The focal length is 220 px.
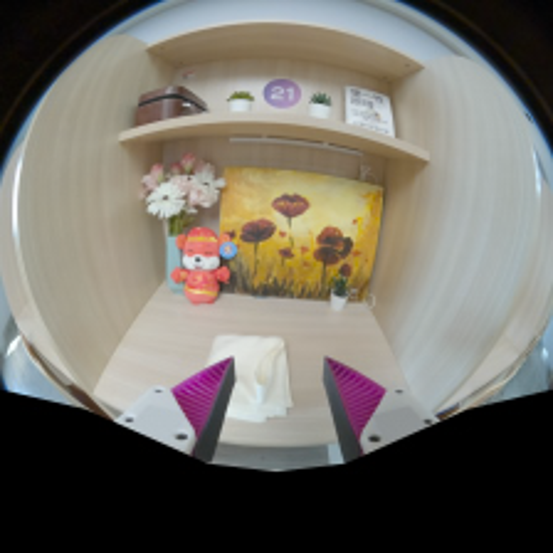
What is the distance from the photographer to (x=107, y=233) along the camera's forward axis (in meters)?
0.378

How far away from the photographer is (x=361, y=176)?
0.587 meters

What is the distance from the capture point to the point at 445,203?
31.7 centimetres

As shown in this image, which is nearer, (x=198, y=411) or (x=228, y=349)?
(x=198, y=411)

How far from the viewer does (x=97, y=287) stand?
35.7 centimetres

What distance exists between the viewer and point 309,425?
33.0 centimetres

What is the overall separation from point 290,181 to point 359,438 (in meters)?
0.611

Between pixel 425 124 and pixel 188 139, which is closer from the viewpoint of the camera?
pixel 425 124

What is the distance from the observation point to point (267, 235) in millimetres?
627

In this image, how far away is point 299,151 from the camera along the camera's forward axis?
0.569 meters

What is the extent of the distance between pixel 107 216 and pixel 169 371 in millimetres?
383

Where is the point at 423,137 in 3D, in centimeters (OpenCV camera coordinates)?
(35.3, -33.5, 33.9)

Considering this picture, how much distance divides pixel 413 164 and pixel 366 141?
0.514ft

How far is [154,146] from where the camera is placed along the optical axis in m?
0.484

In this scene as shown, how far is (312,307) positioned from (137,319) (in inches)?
21.28

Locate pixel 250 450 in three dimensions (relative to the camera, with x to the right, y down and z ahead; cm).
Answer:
(-13.7, 90.5, 83.1)

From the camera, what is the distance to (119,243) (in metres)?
0.435

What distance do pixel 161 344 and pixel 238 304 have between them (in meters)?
0.261

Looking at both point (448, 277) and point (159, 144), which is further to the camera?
point (159, 144)

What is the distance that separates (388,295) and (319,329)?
0.744 ft

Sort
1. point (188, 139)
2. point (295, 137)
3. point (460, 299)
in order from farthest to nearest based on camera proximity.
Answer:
point (188, 139) → point (295, 137) → point (460, 299)

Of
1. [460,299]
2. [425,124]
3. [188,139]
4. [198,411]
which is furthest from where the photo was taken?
[188,139]

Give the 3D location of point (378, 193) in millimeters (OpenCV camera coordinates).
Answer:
(312, -251, 575)
